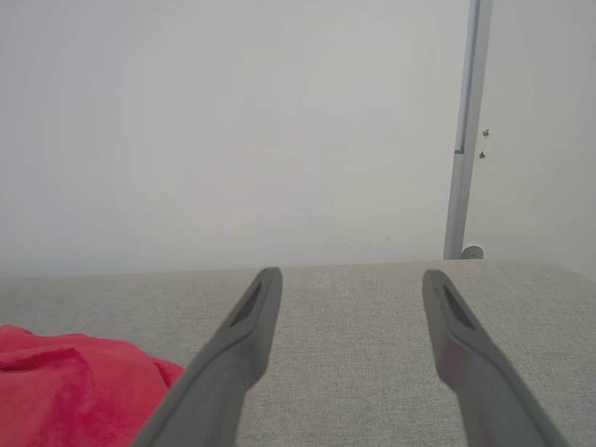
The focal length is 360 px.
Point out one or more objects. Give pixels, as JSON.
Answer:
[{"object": "garment", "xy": [22, 398]}]

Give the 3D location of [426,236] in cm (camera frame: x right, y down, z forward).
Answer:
(22.4, 2.3, 60.7)

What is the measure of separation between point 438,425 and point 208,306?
25.0 cm

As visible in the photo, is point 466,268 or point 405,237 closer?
point 466,268

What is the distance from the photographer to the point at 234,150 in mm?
556

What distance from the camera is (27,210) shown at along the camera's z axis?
1.988 feet

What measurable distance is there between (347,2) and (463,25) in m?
0.166

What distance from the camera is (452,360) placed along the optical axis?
0.258ft

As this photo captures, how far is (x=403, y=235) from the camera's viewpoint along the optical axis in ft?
1.995

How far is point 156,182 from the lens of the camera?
22.88 inches

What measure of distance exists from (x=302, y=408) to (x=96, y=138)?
480mm

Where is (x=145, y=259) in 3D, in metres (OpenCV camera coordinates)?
(-0.253, 0.060, 0.641)

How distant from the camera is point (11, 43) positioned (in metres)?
0.495

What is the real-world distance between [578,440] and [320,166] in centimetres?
44.5

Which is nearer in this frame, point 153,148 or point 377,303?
point 377,303

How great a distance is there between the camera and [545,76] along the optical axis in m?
0.520

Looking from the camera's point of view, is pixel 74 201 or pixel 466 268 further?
pixel 74 201

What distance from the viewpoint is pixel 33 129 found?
21.55 inches
